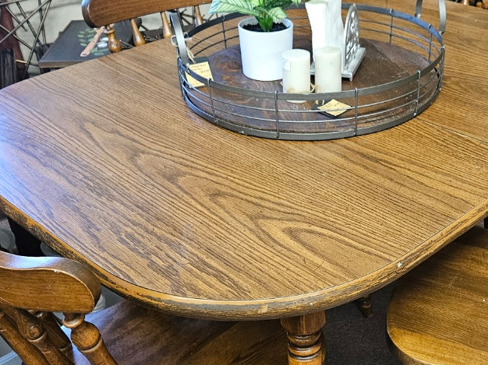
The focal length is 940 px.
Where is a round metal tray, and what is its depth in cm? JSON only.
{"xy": [302, 117], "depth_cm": 171.1}
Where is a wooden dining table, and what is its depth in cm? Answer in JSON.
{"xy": [291, 194], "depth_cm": 153.6}
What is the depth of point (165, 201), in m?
1.532
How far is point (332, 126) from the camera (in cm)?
168.7
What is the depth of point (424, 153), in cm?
161.8
